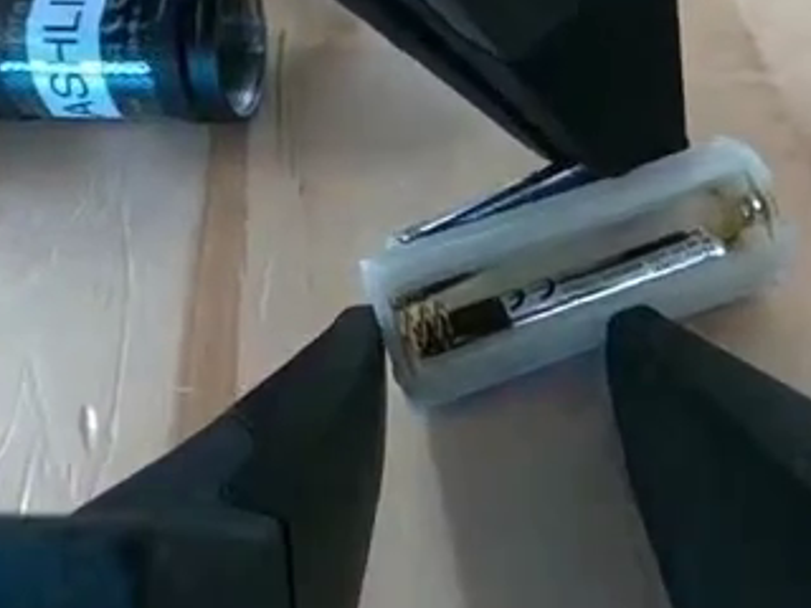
Query: Determine whether the gripper is lined up with the white battery holder located at <596, 282> to a tolerance of 30 mm.
Options: Yes | No
Result: Yes
Query: I want to know how far the white battery holder located at <596, 282> is from the camera.
Options: 41 mm | 178 mm | 109 mm | 66 mm
Result: 109 mm
